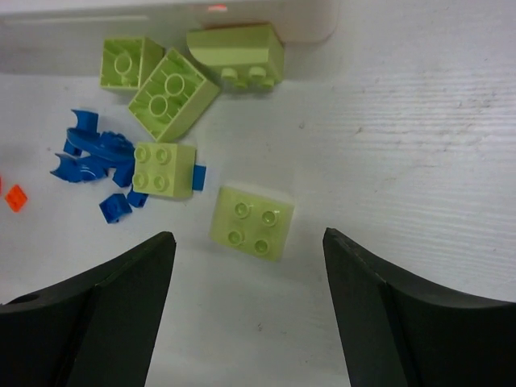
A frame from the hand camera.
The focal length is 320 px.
Q1. Using clock directions with 12 straight ahead, is the orange lego at (x=14, y=197) nearer 3 o'clock or 9 o'clock for someone behind the camera facing the same way?
A. 9 o'clock
B. 3 o'clock
A1. A

Q2. A tight bounding box around the orange lego at (x=14, y=197) must grow to also include the green brick at (x=251, y=223). Which side edge has to be pushed outward, the left or right one?
A. right
B. left
A2. A

